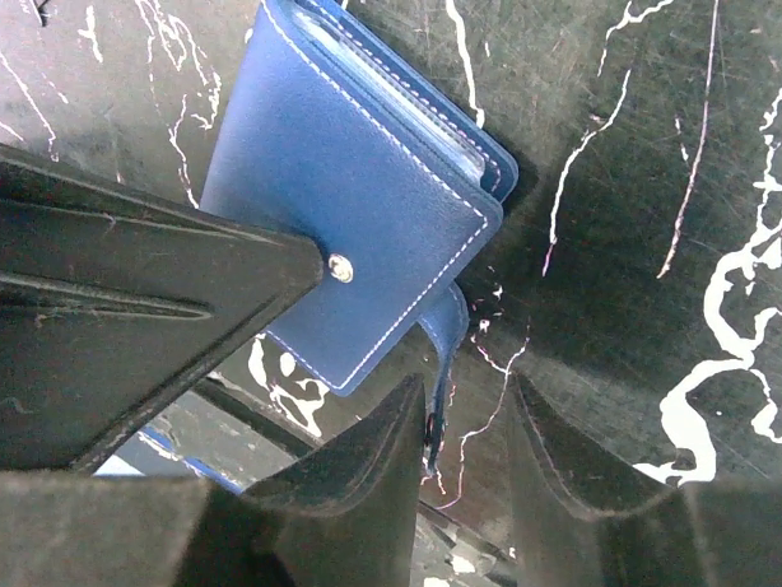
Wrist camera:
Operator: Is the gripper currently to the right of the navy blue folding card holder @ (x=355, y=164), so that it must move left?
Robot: Yes
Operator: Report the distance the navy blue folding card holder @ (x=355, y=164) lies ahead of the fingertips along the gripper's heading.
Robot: Looks like 3.5 cm.
